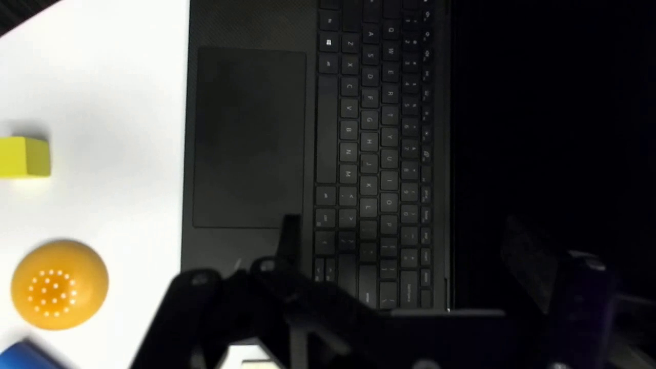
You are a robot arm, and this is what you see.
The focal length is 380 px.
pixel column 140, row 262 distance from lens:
311 mm
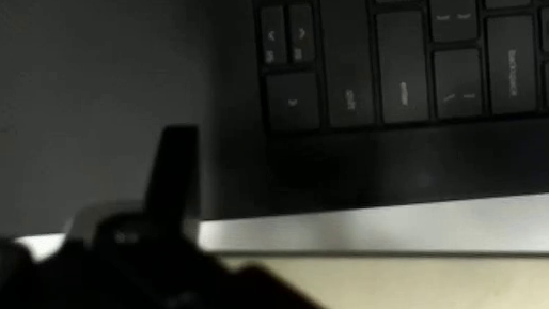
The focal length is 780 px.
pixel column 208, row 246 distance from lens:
282 mm
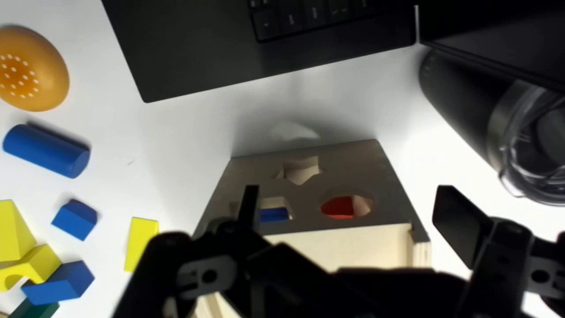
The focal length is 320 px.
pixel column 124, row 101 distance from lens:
288 mm
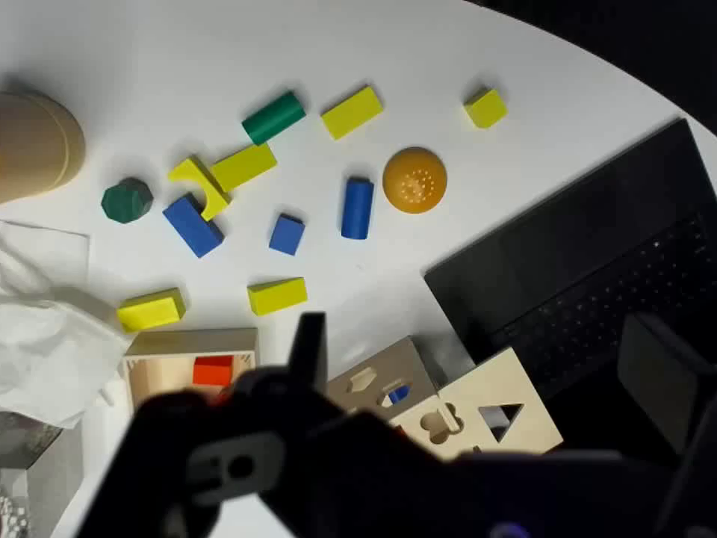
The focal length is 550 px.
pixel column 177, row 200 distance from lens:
559 mm
